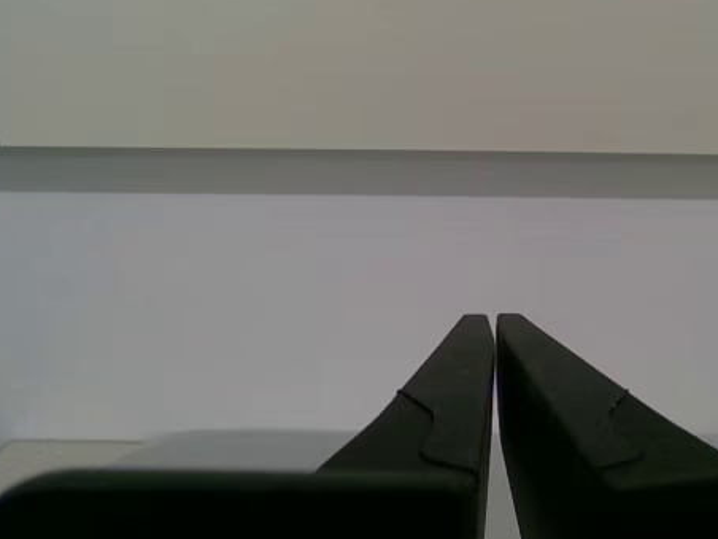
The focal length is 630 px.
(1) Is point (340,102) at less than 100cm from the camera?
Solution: yes
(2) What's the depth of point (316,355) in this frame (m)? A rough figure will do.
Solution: That's 0.59m.
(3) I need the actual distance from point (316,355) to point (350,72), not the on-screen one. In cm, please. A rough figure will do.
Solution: Just about 27cm.
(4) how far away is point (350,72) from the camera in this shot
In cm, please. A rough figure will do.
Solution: Roughly 43cm from the viewpoint.
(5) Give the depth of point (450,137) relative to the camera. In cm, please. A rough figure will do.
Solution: The depth is 45cm.
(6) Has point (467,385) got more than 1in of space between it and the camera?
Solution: yes
